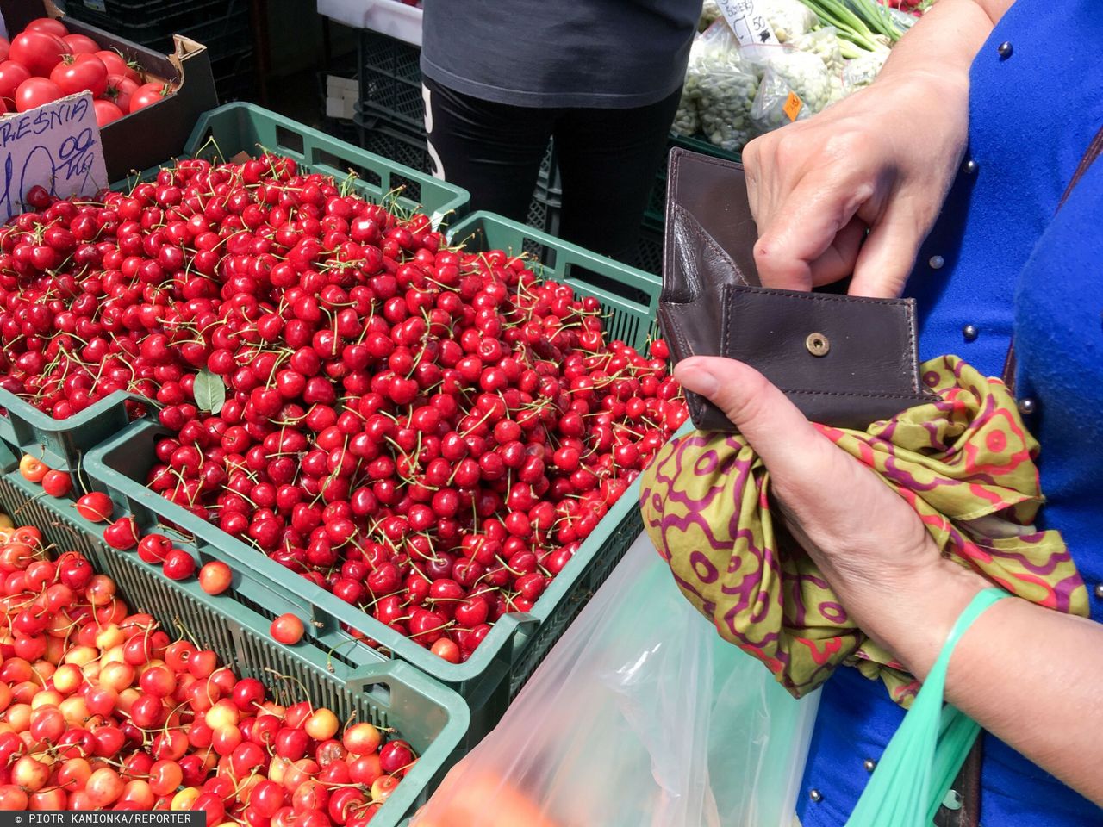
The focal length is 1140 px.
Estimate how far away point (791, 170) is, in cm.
77.4
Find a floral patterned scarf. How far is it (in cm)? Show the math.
Position in the image: (919, 465)
Endpoints: (670, 568), (1038, 485)
Size in pixels = sqrt((1038 - 670)^2 + (568 - 485)^2) = 377 px
Physical size: about 22.9 cm
Distance from the camera = focal length * physical size / size in pixels = 1140 * 22.9 / 377 = 69.2 cm
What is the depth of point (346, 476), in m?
1.02
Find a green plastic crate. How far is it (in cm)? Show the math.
Position in the image: (327, 610)
Endpoints: (243, 597), (653, 327)
Size in pixels = sqrt((653 - 243)^2 + (597 - 327)^2) = 491 px
Physical size: about 41.4 cm
Distance from the camera = focal length * physical size / size in pixels = 1140 * 41.4 / 491 = 96.1 cm
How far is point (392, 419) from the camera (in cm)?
101.0
